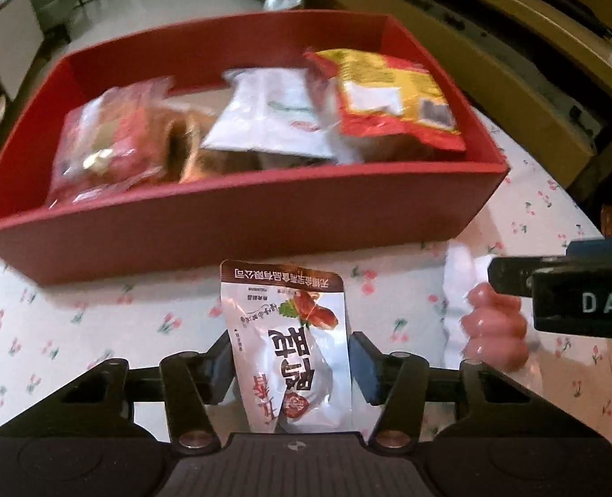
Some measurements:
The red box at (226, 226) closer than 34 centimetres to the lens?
Yes
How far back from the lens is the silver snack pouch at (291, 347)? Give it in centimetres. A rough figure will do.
Around 14 centimetres
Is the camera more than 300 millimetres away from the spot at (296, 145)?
No
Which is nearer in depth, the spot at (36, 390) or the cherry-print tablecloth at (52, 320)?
The spot at (36, 390)
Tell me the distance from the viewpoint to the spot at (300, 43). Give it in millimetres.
Around 244 millimetres
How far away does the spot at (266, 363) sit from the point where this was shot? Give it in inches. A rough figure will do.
Around 5 inches
